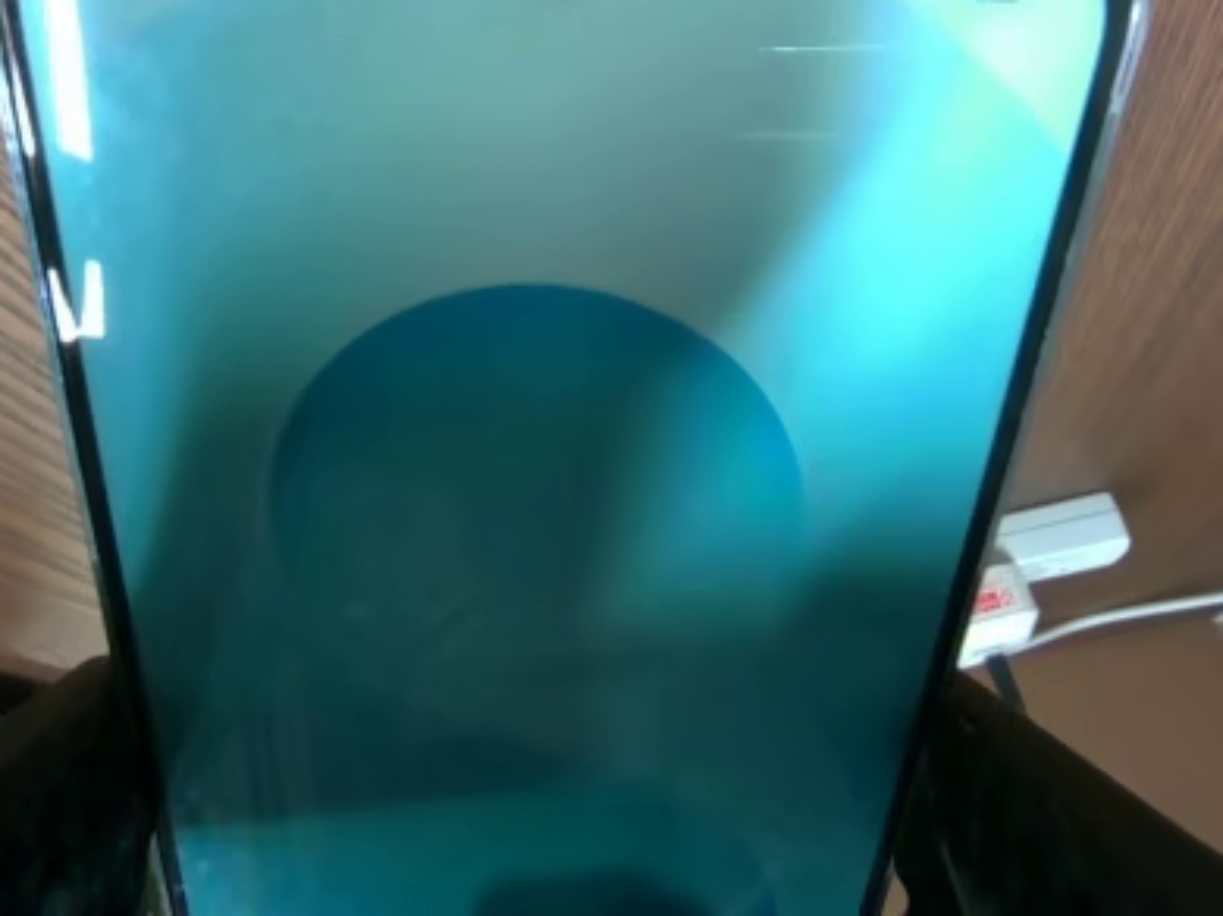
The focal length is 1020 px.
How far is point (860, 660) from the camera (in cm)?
8.0
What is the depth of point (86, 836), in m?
0.08
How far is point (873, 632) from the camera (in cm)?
7.9
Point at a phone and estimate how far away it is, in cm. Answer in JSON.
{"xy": [556, 164], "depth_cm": 6.2}
